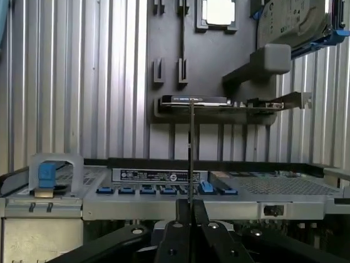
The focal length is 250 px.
From where the picture was taken, point (173, 147) is about 39.0 cm away.
Seen from the camera, point (242, 39) lies at a depth of 39.1 cm.
The z-distance from the camera to point (252, 148) is 40.9 cm.
Looking through the camera, point (103, 97) is about 37.1 cm away.
The distance from the camera to point (162, 6) is 36.3 cm.
Relative to the camera, point (269, 60) sits at a depth of 25.3 cm.
The depth at point (66, 2) is 36.4 cm.
Measured point to point, point (173, 147) and point (103, 97) are 13.3 cm apart.
